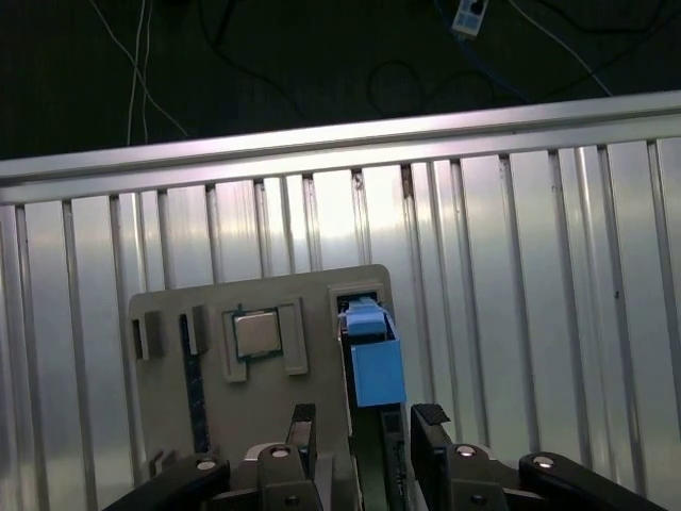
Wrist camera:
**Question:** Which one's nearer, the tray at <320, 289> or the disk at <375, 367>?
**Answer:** The disk, I think.

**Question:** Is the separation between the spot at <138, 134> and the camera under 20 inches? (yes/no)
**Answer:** no

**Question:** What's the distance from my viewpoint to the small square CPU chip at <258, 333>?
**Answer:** The small square CPU chip at <258, 333> sits about 321 millimeters away.

